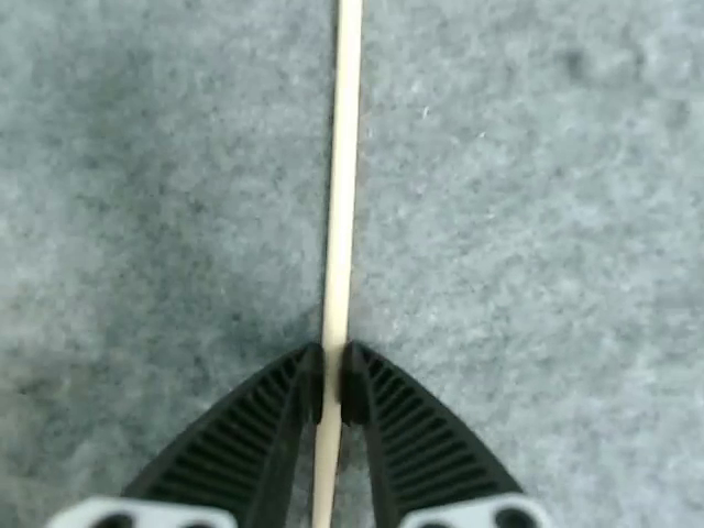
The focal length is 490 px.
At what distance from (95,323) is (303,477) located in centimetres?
6.5

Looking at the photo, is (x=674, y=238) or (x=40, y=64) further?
(x=40, y=64)

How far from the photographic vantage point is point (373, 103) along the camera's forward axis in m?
0.12

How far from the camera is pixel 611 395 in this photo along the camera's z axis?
108 mm

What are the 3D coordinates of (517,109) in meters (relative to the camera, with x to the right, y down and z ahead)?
(0.036, -0.036, 0.117)

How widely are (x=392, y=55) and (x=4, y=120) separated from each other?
0.11 meters

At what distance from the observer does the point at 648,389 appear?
108 mm

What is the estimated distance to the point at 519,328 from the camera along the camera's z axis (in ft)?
0.37

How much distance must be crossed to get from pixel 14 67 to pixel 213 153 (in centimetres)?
6.4

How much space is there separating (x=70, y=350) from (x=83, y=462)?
2.8cm

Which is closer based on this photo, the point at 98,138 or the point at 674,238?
the point at 674,238

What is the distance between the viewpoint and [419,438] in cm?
9.1

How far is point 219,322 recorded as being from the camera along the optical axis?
121 millimetres

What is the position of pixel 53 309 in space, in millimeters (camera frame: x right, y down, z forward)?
(-80, 11, 128)

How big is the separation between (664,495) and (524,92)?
9.4cm

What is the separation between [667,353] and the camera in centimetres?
10.8

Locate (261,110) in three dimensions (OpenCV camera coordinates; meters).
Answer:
(-0.026, -0.039, 0.125)

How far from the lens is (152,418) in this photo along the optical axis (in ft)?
0.40

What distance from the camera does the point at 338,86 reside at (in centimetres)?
12.0

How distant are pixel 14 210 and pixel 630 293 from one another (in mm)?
154
